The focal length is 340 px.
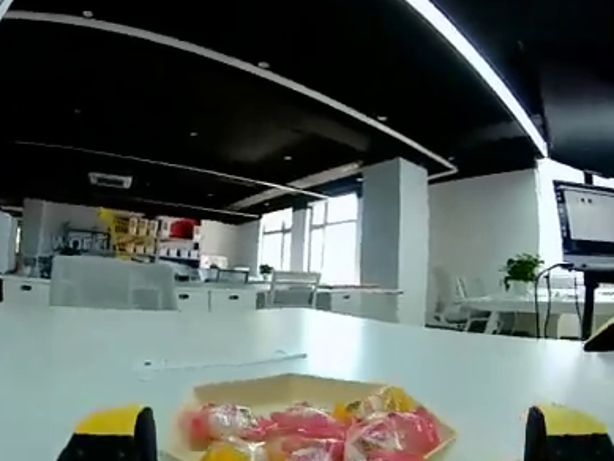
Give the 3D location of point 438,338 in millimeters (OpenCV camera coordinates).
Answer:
(293, 244, 683)

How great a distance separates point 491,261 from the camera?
4.251m

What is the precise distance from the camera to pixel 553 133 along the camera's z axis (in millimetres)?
619

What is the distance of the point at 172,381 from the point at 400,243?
4.029m

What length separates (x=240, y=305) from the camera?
2.508 meters

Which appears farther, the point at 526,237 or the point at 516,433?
the point at 526,237

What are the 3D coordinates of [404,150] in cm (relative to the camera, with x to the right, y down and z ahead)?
(134.6, -112.7, 442.5)

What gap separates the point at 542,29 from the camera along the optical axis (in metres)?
1.757

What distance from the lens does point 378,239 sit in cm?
446.0

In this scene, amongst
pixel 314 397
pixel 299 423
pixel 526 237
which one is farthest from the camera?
pixel 526 237

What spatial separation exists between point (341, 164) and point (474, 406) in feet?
16.358

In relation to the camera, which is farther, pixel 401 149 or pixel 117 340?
pixel 401 149

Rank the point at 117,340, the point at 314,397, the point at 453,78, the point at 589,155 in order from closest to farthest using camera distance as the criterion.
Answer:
the point at 314,397 → the point at 117,340 → the point at 589,155 → the point at 453,78

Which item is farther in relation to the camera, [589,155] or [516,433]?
[589,155]

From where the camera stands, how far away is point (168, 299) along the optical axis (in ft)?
3.446

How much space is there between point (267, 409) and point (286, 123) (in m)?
3.921

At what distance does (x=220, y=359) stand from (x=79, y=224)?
23.864ft

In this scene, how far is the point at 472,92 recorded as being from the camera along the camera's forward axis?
293.7 centimetres

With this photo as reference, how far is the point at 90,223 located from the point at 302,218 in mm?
4755

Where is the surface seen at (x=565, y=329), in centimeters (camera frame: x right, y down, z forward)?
(309.1, 116.1, 298.4)

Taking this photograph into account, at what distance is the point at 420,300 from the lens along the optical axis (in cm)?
422.6

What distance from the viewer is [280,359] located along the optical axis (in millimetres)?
511

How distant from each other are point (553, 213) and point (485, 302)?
9.265 ft
